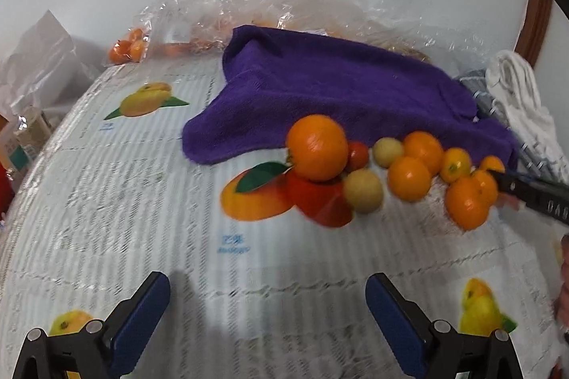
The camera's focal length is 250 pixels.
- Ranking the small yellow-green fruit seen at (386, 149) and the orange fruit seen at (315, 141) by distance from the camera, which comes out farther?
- It's the small yellow-green fruit.
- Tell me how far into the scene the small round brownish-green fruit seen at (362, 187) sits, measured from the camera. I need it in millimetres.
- Its depth is about 135 millimetres.
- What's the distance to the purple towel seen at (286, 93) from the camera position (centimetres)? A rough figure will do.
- It's roughly 16 centimetres from the lens.
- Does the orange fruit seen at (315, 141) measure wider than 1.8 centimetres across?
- Yes.
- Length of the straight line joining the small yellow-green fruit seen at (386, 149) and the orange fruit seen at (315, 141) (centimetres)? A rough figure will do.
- ~6 centimetres
